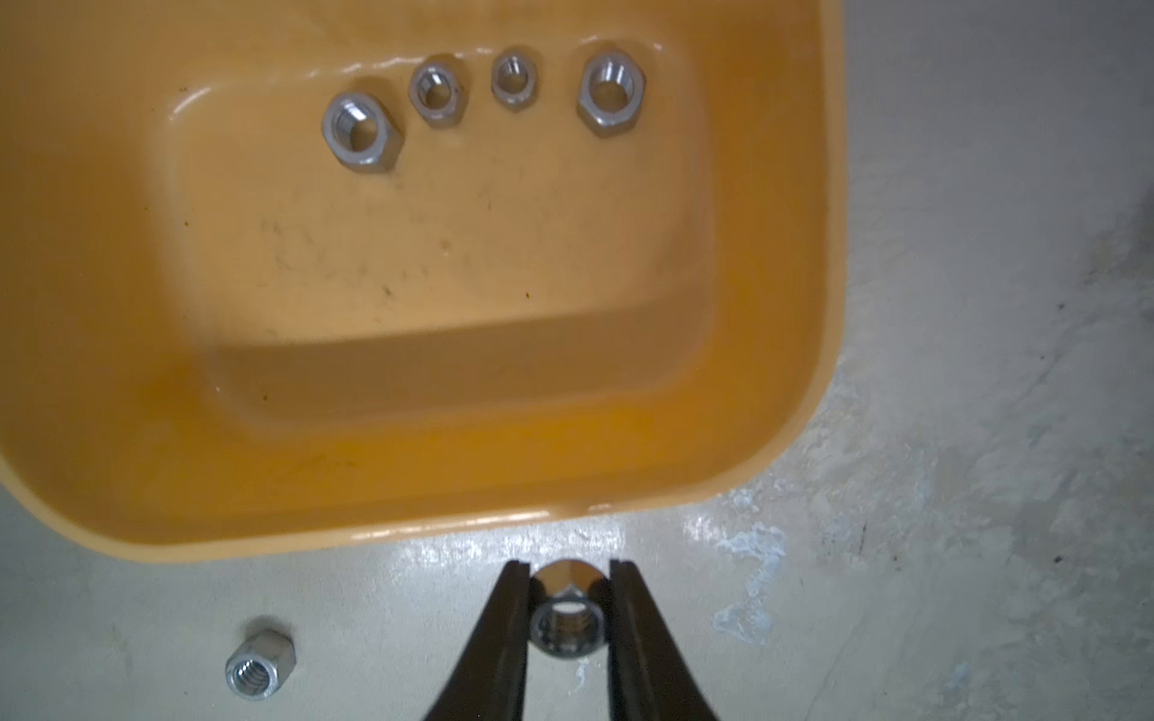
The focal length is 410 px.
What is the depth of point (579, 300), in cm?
17.2
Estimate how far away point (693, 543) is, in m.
0.194
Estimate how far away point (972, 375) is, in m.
0.183
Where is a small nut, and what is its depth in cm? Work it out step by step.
Location: (362, 136)
Endpoints: (333, 154), (387, 115)
Size in pixels = √((387 − 333)² + (154 − 115)²) = 67 px
Real size ≈ 2.4 cm
Distance = focal length × real size ÷ size in pixels = 410 × 2.4 ÷ 67 = 14.7 cm
